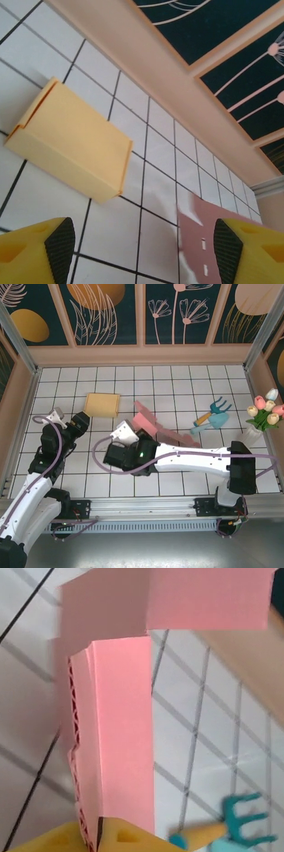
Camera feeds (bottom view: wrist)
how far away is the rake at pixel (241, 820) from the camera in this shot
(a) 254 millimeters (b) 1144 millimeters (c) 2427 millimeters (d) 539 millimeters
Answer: d
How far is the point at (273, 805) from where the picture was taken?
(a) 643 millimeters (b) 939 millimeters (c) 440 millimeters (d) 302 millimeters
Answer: a
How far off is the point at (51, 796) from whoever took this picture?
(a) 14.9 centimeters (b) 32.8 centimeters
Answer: b
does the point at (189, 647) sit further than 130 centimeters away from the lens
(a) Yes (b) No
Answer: b
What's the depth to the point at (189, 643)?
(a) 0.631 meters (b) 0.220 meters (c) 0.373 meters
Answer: a
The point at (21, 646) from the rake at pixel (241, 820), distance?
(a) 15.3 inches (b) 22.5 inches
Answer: a
